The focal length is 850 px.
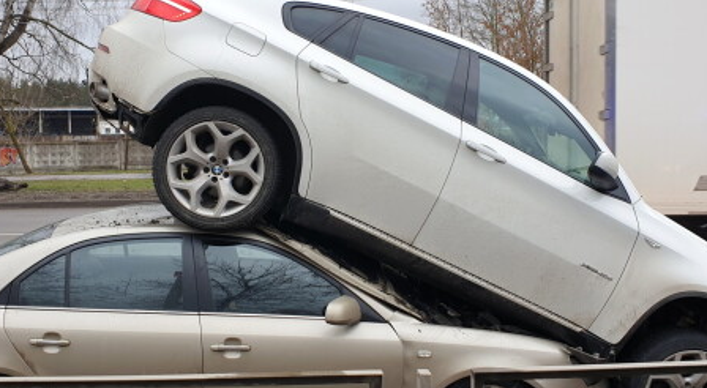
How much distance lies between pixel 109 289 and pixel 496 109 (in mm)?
2195

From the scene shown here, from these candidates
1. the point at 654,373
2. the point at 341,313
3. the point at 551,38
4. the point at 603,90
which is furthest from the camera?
the point at 551,38

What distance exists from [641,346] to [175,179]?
2.59 meters

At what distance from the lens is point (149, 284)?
4.18m

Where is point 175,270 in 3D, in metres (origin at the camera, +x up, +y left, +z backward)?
(-0.38, 0.89, -4.21)

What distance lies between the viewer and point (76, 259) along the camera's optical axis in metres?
4.21

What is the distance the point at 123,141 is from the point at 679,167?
40.6 meters

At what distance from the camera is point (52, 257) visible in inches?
165

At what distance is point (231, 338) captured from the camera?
403cm

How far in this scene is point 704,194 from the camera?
804 cm

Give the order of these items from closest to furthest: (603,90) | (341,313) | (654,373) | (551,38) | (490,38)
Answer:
1. (654,373)
2. (341,313)
3. (603,90)
4. (551,38)
5. (490,38)

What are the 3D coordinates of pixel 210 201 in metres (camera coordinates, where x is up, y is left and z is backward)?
(-0.04, 0.73, -4.33)

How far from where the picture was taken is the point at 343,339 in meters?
4.06

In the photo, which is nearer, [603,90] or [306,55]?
[306,55]

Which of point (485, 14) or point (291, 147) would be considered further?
point (485, 14)

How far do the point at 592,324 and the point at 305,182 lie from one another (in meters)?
1.64

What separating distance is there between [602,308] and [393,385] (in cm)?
116

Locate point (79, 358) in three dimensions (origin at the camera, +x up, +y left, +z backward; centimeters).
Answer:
(-78, 130, -398)

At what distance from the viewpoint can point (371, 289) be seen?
4269 millimetres

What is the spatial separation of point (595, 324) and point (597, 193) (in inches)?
26.4

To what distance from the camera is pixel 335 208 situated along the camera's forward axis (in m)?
4.25

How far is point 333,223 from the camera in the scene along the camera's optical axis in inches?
168

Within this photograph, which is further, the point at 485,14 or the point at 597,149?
the point at 485,14
